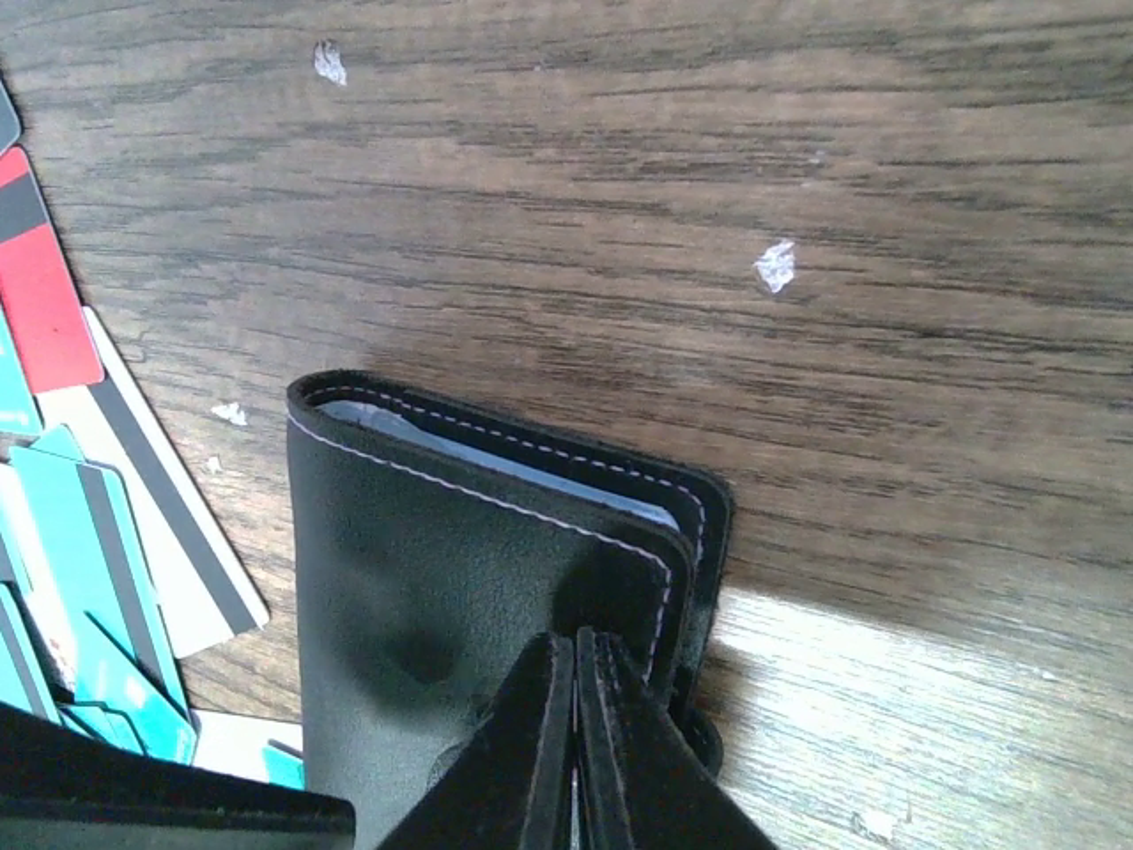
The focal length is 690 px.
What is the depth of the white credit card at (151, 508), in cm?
17.1
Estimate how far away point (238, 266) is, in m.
0.13
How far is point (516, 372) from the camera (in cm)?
10.9
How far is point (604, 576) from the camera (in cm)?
8.9
